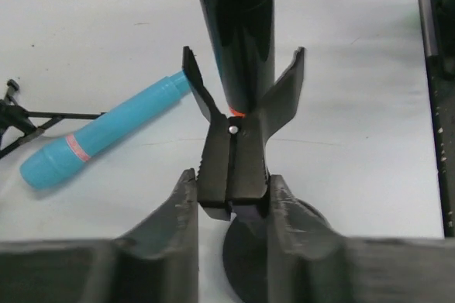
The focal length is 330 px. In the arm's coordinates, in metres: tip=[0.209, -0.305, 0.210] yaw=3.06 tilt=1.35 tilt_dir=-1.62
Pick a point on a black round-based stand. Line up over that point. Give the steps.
Black round-based stand: at (243, 246)
Where the gripper would land: (239, 180)
Error right in the image ~ -0.032 m
Error up in the image ~ 0.002 m
Image right, in the arm's axes = (cos(yaw), sin(yaw)) = (cos(3.06), sin(3.06)) = (-0.997, 0.082)
Image up, in the arm's axes = (-sin(yaw), cos(yaw)) = (-0.082, -0.997)
Move = error right * image right + error up * image up = -0.032 * (-0.997, 0.082) + 0.002 * (-0.082, -0.997) = (0.032, -0.005) m
Goal = tip + move = (0.209, -0.305) + (0.032, -0.005) = (0.241, -0.310) m
Length of the move = sqrt(0.032**2 + (-0.005)**2) = 0.032 m
Lined up before the move (within 0.02 m)? 0.032 >= 0.02, so no
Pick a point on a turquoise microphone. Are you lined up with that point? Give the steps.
Turquoise microphone: at (58, 160)
Where the gripper would land: (239, 180)
Error right in the image ~ -0.239 m
Error up in the image ~ 0.098 m
Image right, in the arm's axes = (cos(yaw), sin(yaw)) = (cos(3.06), sin(3.06)) = (-0.997, 0.082)
Image up, in the arm's axes = (-sin(yaw), cos(yaw)) = (-0.082, -0.997)
Move = error right * image right + error up * image up = -0.239 * (-0.997, 0.082) + 0.098 * (-0.082, -0.997) = (0.230, -0.117) m
Goal = tip + move = (0.209, -0.305) + (0.230, -0.117) = (0.439, -0.422) m
Length of the move = sqrt(0.230**2 + (-0.117)**2) = 0.258 m
Lined up (within 0.02 m)? 0.258 >= 0.02, so no
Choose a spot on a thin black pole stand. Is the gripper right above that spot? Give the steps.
Thin black pole stand: at (4, 116)
Where the gripper would land: (239, 180)
Error right in the image ~ -0.302 m
Error up in the image ~ 0.147 m
Image right, in the arm's axes = (cos(yaw), sin(yaw)) = (cos(3.06), sin(3.06)) = (-0.997, 0.082)
Image up, in the arm's axes = (-sin(yaw), cos(yaw)) = (-0.082, -0.997)
Move = error right * image right + error up * image up = -0.302 * (-0.997, 0.082) + 0.147 * (-0.082, -0.997) = (0.289, -0.171) m
Goal = tip + move = (0.209, -0.305) + (0.289, -0.171) = (0.498, -0.476) m
Length of the move = sqrt(0.289**2 + (-0.171)**2) = 0.336 m
Lined up (within 0.02 m)? 0.336 >= 0.02, so no
